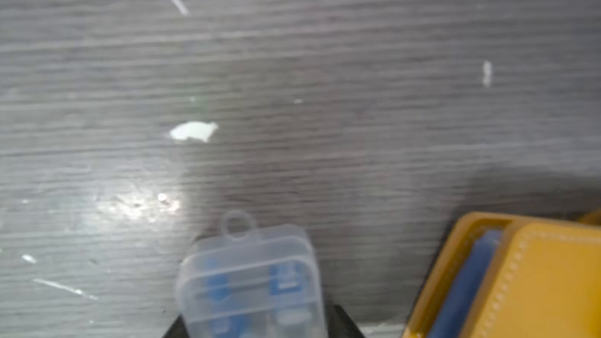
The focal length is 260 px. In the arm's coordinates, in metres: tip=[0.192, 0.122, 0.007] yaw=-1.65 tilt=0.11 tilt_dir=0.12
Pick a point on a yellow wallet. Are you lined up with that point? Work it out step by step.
Yellow wallet: pixel (547, 335)
Spot straight below the gripper: (265, 316)
Error right in the image ≈ 0.075 m
Error up in the image ≈ 0.019 m (as if seen from straight overhead; perspective puts the point's pixel below the landing spot)
Image right, in the arm's axes = (cos(yaw), sin(yaw)) = (cos(-1.65), sin(-1.65)) = (-0.079, -0.997)
Image up, in the arm's axes = (-sin(yaw), cos(yaw)) = (0.997, -0.079)
Move = error right * image right + error up * image up = 0.075 * (-0.079, -0.997) + 0.019 * (0.997, -0.079) = (0.013, -0.076) m
Goal = tip + move = (0.192, 0.122) + (0.013, -0.076) = (0.205, 0.046) m
Length of the move = sqrt(0.013^2 + (-0.076)^2) = 0.077 m
Lined up (within 0.02 m)? 0.077 >= 0.02, so no
